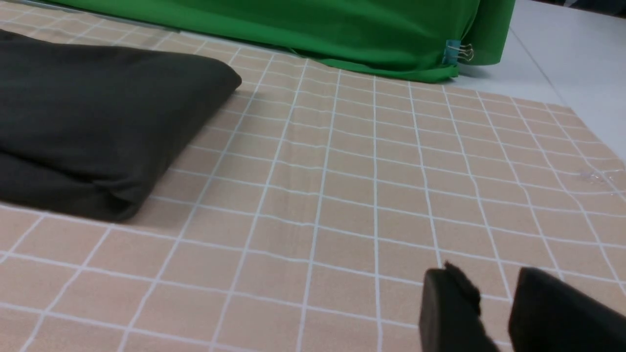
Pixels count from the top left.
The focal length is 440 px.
delta depth the surface at [52, 138] vs the surface at [312, 284], in centimeters? Leave out the unit.
Answer:
5.9
whats closer to the camera the surface at [506, 184] or the surface at [523, 331]
Answer:
surface at [523, 331]
I'd like the distance from the camera to the surface at [361, 99]. Measure in centimeters. Leave out the unit.
Answer:
55.1
Is the surface at [370, 36] farther from the camera than the surface at [48, 75], or is it the other way around?
Answer:
surface at [370, 36]
Between the surface at [523, 331] and the surface at [361, 99], how far is it, in centimeters? Leave out the unit.
Answer:
45.6
